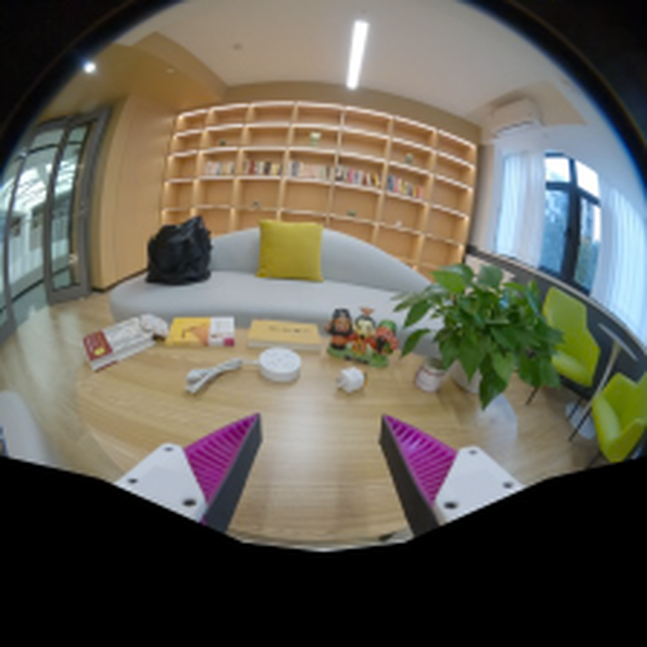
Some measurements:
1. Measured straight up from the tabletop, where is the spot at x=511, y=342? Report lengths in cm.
21.5cm
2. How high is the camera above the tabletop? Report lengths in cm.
36.2cm
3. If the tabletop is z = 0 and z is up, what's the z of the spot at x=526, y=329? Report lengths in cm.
23.8cm
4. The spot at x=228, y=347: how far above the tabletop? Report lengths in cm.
0.0cm
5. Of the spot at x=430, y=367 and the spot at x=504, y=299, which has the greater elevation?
the spot at x=504, y=299
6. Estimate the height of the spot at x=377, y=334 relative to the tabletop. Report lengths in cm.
7.9cm
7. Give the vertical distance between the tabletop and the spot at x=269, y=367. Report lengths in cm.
2.6cm
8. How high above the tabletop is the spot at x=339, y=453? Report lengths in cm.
0.0cm
